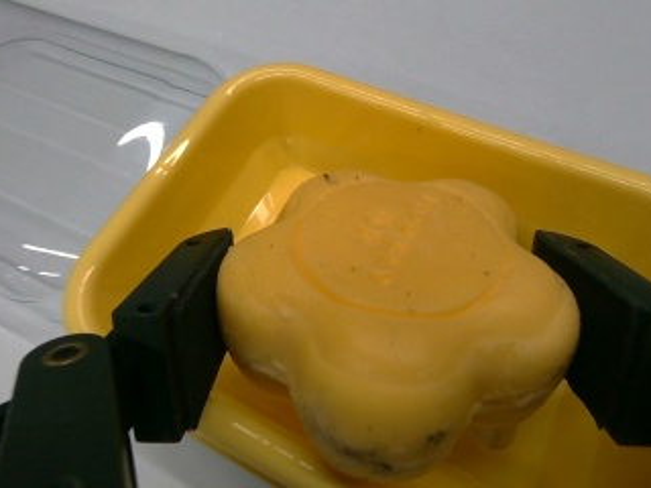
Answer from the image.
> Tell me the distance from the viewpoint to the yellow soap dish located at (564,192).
0.104 m
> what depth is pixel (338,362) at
0.061 m
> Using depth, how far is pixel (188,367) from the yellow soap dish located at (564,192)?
0.092 m
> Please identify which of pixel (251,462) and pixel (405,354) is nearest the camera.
pixel (405,354)
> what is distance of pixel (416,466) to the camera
0.062 m
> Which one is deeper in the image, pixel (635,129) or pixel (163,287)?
pixel (635,129)
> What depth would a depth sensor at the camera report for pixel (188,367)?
0.070 m
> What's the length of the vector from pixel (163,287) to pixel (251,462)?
0.037 m
